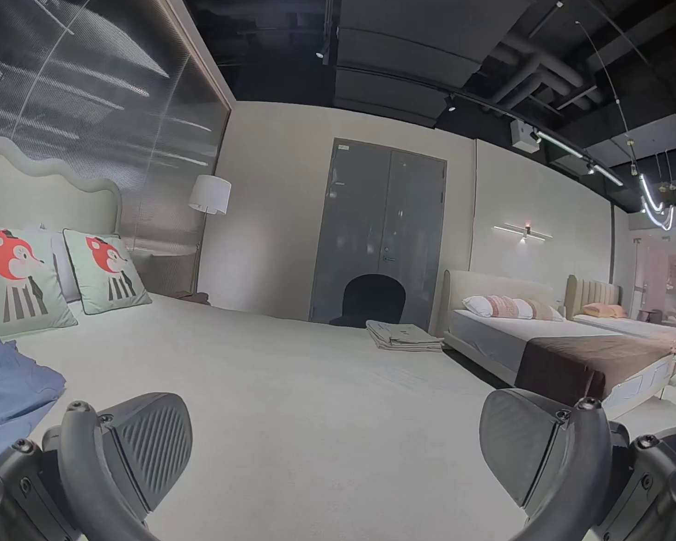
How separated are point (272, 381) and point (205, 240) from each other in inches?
105.45

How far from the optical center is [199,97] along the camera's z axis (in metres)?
2.030

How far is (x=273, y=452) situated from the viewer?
0.361 meters

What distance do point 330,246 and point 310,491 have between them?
8.944ft

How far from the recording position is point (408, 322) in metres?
3.045

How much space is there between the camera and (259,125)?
285.2 centimetres

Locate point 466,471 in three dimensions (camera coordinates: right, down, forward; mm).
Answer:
(222, 351, 333)

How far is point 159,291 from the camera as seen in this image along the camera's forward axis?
80.81 inches

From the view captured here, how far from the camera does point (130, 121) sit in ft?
4.109

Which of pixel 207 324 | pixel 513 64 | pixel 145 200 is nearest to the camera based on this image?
pixel 207 324

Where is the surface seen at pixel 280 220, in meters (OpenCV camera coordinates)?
(-0.646, -0.565, 2.889)

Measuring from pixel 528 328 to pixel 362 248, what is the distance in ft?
6.286

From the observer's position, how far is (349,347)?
1.011 m

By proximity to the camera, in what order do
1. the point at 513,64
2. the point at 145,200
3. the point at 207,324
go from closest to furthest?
the point at 207,324 → the point at 145,200 → the point at 513,64

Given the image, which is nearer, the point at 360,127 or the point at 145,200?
the point at 145,200

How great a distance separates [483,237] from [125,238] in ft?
12.311

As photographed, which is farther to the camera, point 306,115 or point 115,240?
point 306,115

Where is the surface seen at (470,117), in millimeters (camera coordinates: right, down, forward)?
(1895, -2185, 3035)

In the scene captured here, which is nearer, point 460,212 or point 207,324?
point 207,324

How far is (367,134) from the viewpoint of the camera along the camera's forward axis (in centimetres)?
293.0

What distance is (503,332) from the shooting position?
1.803 meters

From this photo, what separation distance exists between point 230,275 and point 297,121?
6.637 ft

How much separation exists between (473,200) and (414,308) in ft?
5.214
